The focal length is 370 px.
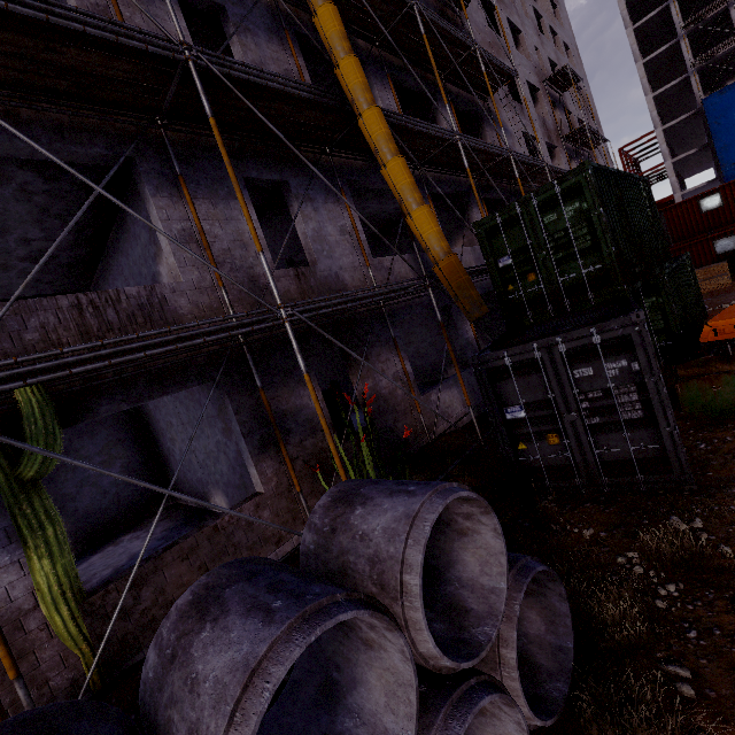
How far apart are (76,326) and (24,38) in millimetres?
3520

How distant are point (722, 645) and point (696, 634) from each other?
180 millimetres

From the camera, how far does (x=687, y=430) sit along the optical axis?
647cm

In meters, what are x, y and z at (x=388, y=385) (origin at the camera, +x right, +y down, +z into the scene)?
(0.54, 0.45, 9.38)

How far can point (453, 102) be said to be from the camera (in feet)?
50.9

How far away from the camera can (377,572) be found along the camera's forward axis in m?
2.47

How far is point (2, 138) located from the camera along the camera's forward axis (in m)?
5.10

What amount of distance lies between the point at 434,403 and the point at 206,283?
6.70 metres

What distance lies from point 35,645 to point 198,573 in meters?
1.88

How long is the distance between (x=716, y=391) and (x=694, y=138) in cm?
7219

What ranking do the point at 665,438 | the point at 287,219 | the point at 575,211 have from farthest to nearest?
the point at 287,219 → the point at 575,211 → the point at 665,438

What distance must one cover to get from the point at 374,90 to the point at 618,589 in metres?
13.8

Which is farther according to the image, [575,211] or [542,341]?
[575,211]

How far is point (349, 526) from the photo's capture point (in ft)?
9.36

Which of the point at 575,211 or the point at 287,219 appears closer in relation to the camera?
the point at 575,211

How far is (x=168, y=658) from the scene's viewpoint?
2.14 m

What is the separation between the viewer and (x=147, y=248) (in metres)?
8.00

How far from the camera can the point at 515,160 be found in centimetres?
1477

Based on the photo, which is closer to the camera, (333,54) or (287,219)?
(333,54)

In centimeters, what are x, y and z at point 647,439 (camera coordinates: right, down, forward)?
(398, 102, 523)

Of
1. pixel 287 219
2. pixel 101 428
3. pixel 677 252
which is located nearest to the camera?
pixel 287 219

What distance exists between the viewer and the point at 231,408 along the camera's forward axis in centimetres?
654

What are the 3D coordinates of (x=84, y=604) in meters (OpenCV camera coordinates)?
(-3.66, 3.07, 4.75)
